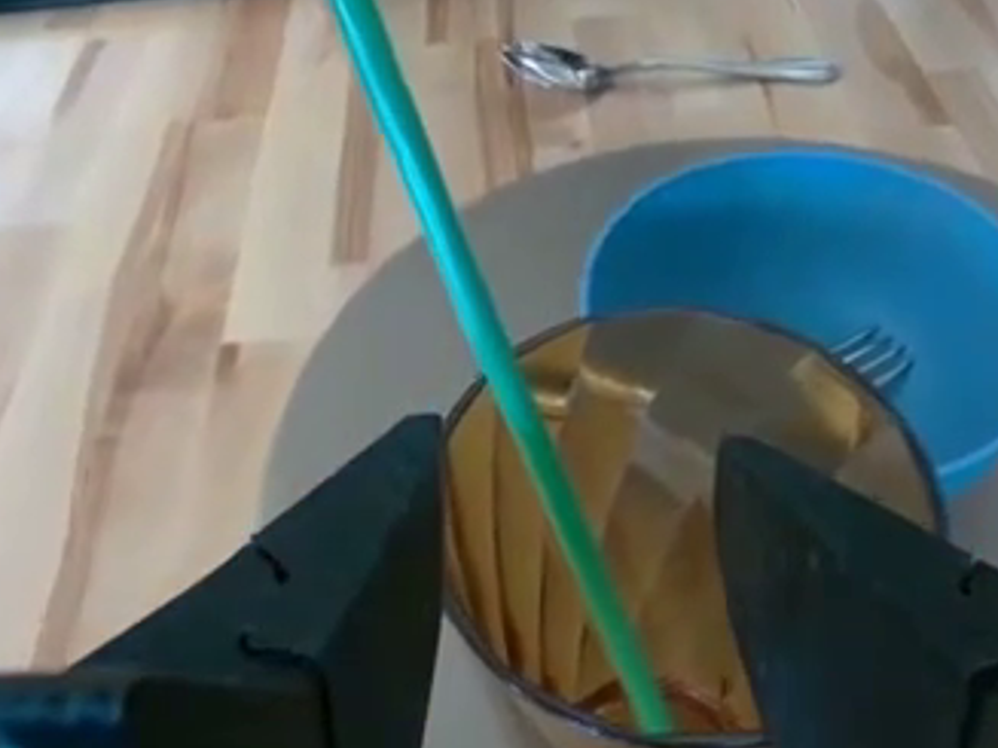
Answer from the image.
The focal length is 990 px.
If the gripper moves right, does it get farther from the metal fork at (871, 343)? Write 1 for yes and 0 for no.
0

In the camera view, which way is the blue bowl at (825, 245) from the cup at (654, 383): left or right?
Right.

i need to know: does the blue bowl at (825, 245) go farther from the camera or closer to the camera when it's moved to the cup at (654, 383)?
Closer.

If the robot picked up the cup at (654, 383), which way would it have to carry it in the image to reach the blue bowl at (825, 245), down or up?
Up.

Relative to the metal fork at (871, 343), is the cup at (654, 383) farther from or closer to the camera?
Closer.

